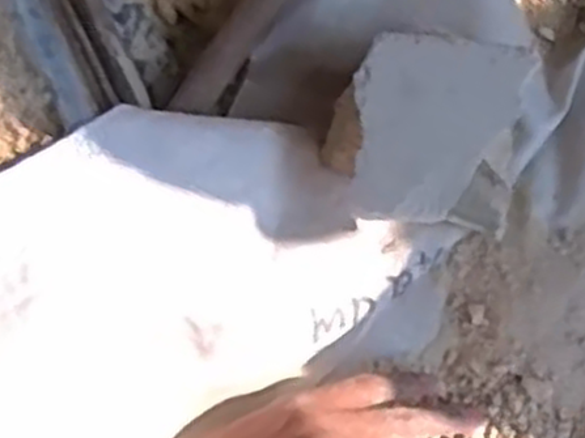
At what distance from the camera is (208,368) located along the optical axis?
1.653ft

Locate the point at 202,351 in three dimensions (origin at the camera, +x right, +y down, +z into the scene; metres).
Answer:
(-0.040, 0.064, 0.494)

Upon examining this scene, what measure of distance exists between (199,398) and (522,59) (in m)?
0.242

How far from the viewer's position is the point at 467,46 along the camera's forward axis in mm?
488

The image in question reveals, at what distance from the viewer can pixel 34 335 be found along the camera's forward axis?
459 mm

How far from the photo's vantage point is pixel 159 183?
472mm

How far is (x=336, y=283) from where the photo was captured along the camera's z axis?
1.672ft

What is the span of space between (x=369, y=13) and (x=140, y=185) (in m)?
0.168

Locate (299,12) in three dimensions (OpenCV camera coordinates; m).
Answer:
(0.005, -0.120, 0.553)

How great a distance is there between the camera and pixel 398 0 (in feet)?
1.747

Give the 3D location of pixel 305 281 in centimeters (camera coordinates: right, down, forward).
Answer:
(0.9, 3.2, 50.4)

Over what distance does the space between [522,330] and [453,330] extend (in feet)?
0.134

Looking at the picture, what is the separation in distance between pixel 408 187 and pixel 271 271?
0.265 feet

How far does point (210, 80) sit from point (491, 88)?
0.529ft

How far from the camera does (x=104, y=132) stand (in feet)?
1.490

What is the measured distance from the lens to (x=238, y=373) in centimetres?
51.4

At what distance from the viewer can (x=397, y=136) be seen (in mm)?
486

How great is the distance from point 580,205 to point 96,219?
25.9 centimetres
